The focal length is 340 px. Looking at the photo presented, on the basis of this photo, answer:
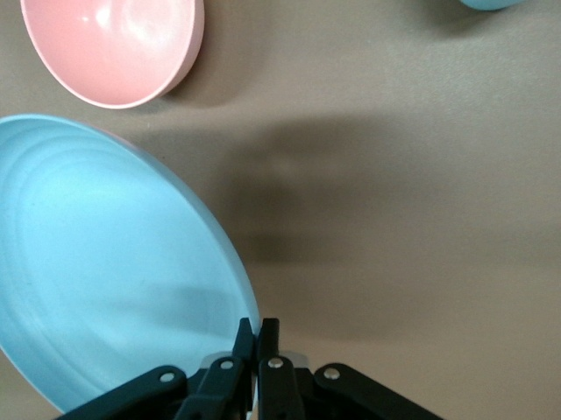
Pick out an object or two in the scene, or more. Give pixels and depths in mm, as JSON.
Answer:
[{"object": "blue plate", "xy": [106, 263], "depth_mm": 189}, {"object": "pink bowl", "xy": [115, 48], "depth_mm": 280}]

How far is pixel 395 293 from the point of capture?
29.5cm

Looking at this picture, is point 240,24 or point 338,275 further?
point 338,275

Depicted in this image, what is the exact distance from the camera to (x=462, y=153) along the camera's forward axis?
0.252 m

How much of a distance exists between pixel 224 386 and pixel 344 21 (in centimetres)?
24.8

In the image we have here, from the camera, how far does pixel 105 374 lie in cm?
21.5

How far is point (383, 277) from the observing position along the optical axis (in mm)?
293

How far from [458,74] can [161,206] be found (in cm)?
21.9

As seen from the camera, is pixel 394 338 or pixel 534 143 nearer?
pixel 534 143

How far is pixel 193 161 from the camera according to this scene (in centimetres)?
30.6

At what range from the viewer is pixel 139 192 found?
6.31 inches

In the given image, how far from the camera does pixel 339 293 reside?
0.307m

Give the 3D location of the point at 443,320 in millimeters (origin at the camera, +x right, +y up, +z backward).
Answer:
(139, -95, -291)

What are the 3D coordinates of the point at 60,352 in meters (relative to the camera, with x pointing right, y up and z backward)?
(-0.145, -0.092, -0.218)

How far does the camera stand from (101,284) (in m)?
0.197

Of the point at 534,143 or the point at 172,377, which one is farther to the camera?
the point at 534,143

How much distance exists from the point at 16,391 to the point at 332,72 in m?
0.547
